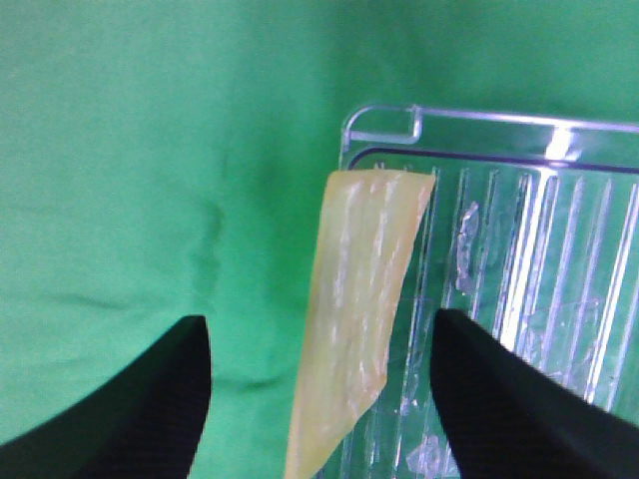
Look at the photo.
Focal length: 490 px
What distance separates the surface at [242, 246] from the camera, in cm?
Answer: 19.4 centimetres
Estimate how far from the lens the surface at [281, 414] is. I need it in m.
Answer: 0.213 metres
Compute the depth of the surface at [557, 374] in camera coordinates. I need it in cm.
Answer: 20.8 centimetres
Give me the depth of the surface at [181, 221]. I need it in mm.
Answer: 191 millimetres
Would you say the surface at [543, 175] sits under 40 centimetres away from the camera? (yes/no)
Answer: yes
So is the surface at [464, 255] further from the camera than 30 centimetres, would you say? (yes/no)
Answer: no
